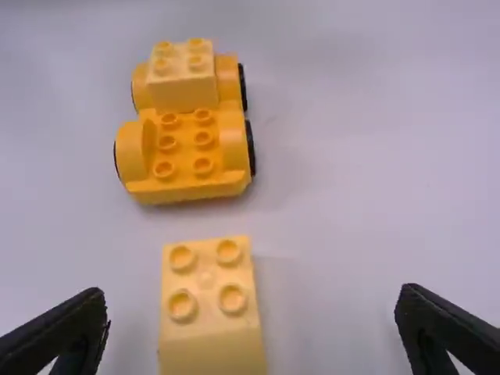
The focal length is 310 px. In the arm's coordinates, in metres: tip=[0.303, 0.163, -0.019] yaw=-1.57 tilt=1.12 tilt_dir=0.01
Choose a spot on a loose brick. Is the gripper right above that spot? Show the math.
Loose brick: at (212, 344)
Going straight down, the gripper lands at: (253, 305)
Gap right in the picture ≈ -0.012 m
Gap up in the picture ≈ -0.011 m
Picture right, in the arm's axes = (cos(yaw), sin(yaw)) = (cos(-1.57), sin(-1.57)) = (0.001, -1.000)
Picture up, in the arm's axes = (-sin(yaw), cos(yaw)) = (1.000, 0.001)
Move = gap right · picture right + gap up · picture up = -0.012 · (0.001, -1.000) + (-0.011) · (1.000, 0.001) = (-0.011, 0.012) m
Goal = tip + move = (0.303, 0.163) + (-0.011, 0.012) = (0.292, 0.175) m
Length of the move = √((-0.011)² + 0.012²) = 0.016 m
Lined up (within 0.02 m)? 0.016 < 0.02, so yes
